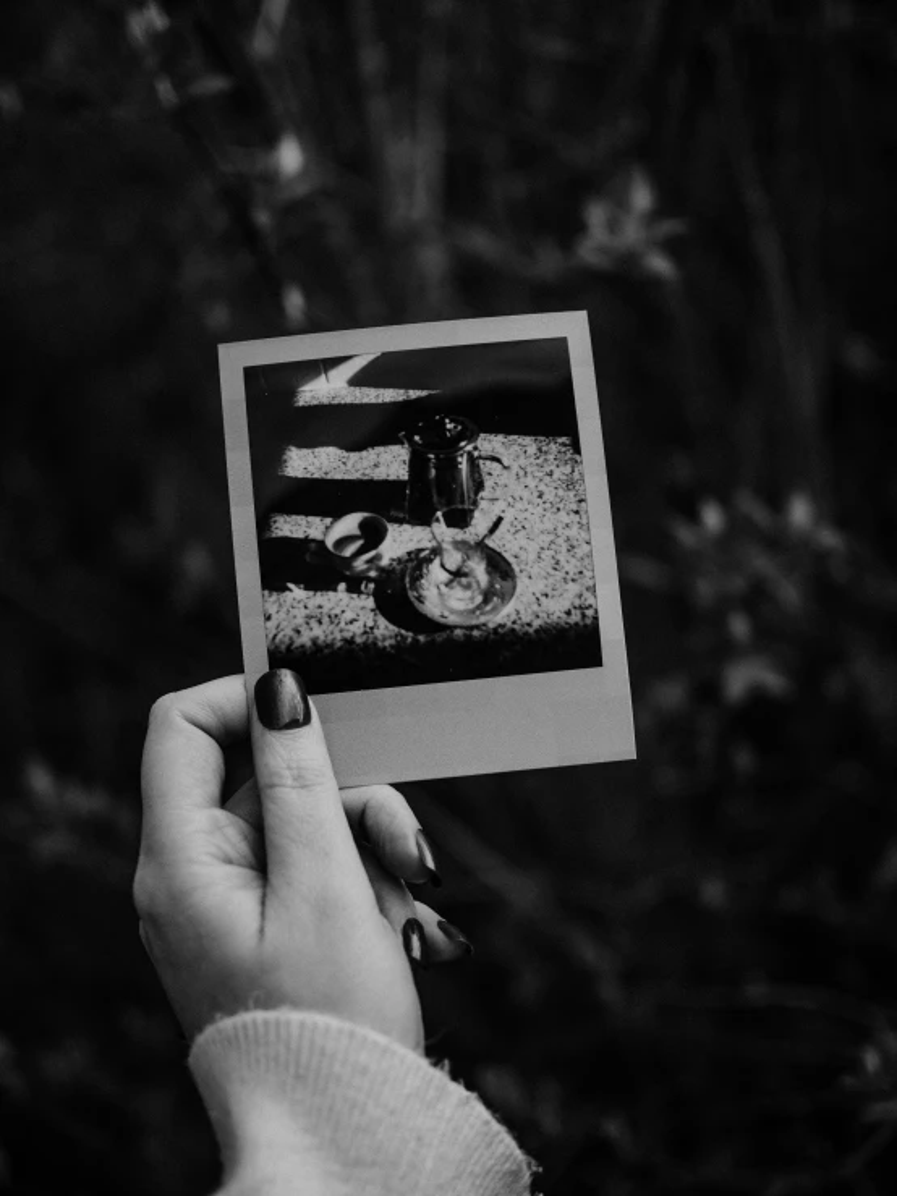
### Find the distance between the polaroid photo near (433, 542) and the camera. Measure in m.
The camera is 0.329 meters from the polaroid photo near (433, 542).

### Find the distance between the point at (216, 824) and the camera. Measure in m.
The camera is 0.309 meters from the point at (216, 824).

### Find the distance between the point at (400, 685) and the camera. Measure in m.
The camera is 0.320 meters from the point at (400, 685).

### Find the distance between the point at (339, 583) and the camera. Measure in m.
The camera is 0.324 meters from the point at (339, 583).

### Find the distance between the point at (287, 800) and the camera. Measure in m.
The camera is 0.298 meters from the point at (287, 800).

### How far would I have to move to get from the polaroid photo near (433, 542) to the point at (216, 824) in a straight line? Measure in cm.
Roughly 8.3 centimeters.

